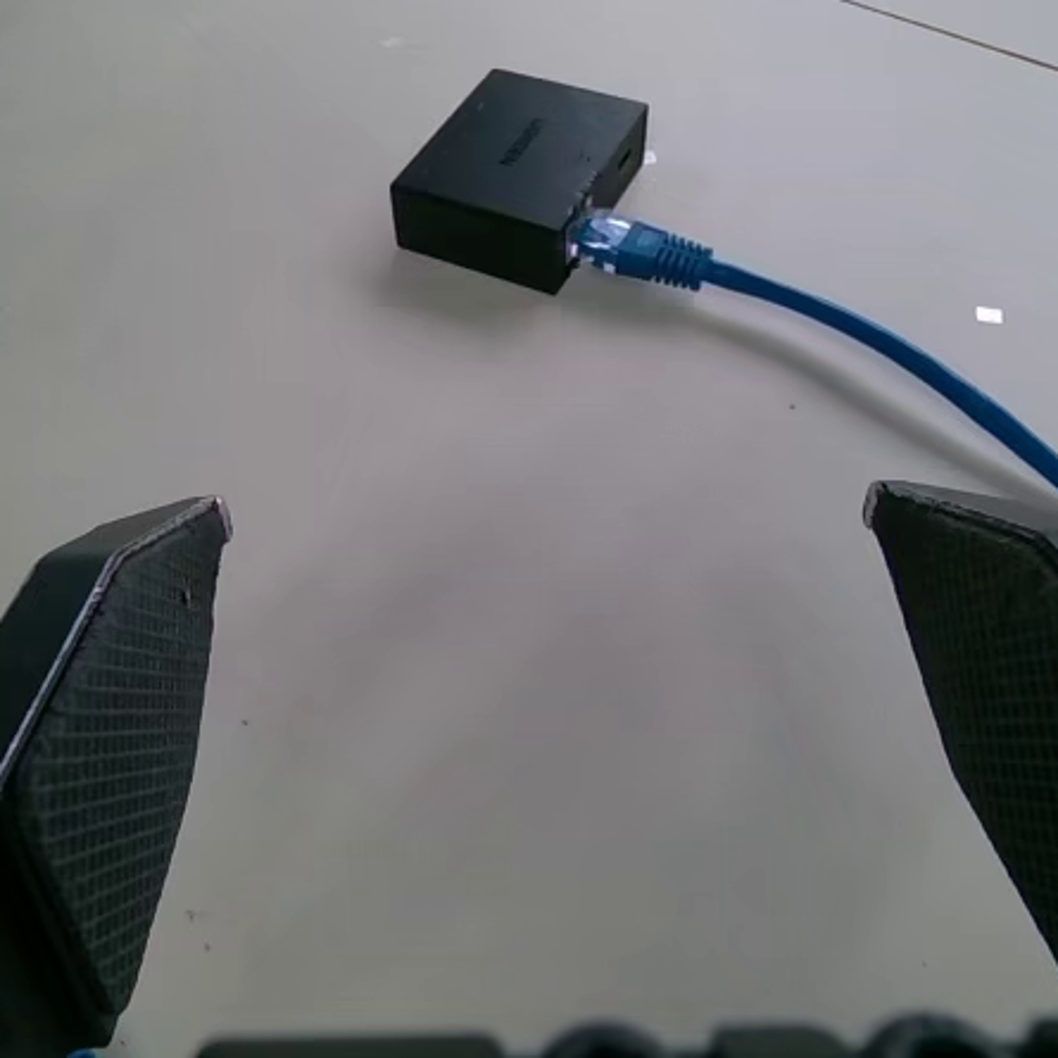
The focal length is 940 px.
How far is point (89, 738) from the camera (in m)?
0.066
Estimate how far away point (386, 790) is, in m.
0.145
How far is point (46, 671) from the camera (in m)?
0.063
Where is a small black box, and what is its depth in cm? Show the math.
Pixel: (531, 153)
Endpoints: (427, 145), (613, 204)
Span in the image = √((613 − 427)² + (204 − 145)²) = 195 px
True span ≈ 4.8 cm
Distance from the camera = focal length × true span / span in the image = 940 × 4.8 / 195 = 23.1 cm
